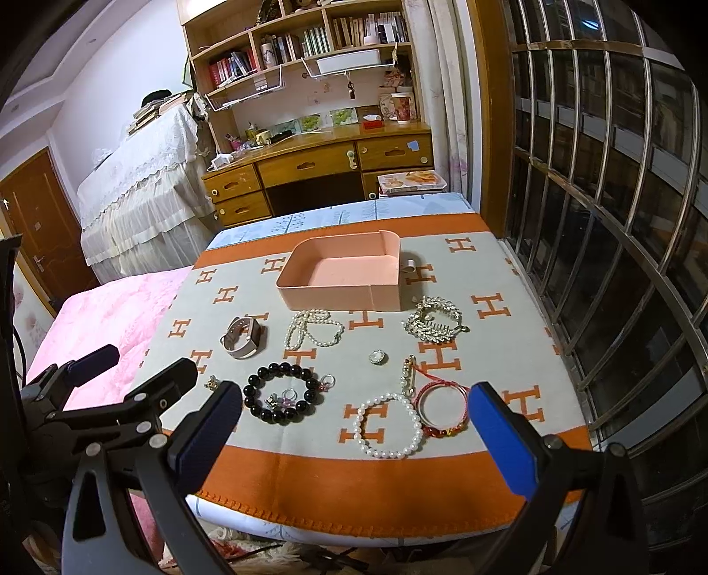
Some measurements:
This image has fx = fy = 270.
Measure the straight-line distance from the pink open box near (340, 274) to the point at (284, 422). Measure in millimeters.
Close to 247 millimeters.

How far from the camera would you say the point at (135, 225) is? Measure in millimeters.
It's about 1250 millimeters away.

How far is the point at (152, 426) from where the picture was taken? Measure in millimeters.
75 millimeters.

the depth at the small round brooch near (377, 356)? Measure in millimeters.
I'd estimate 313 millimeters.

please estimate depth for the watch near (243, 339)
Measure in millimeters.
Somewhere near 379 millimeters.

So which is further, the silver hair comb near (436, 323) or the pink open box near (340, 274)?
The pink open box lies farther out.

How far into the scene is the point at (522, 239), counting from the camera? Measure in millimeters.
847 millimeters from the camera.

